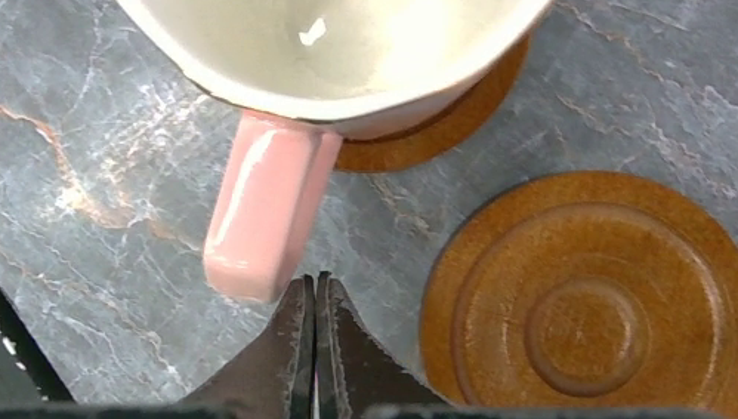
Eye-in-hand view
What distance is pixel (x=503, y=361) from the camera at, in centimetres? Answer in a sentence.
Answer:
From the viewpoint of this photo, pixel (x=503, y=361) is 21.7cm away.
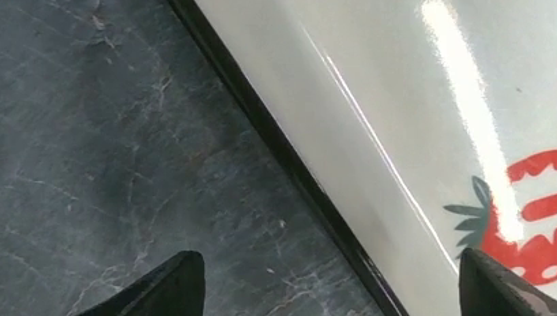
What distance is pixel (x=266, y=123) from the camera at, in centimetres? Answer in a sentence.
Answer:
From the viewpoint of this photo, pixel (x=266, y=123) is 16.1cm away.
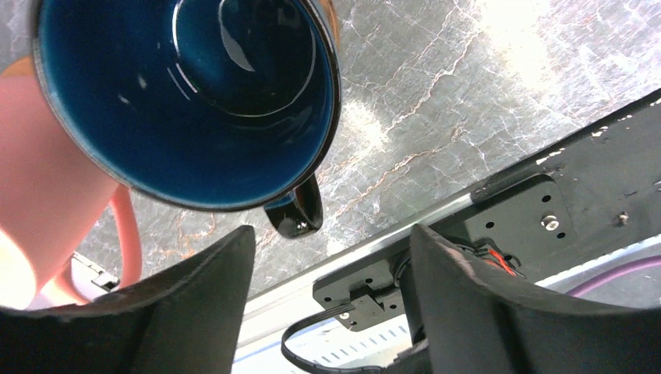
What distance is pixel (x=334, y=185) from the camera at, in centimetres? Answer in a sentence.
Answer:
From the viewpoint of this photo, pixel (x=334, y=185) is 23.1cm away.
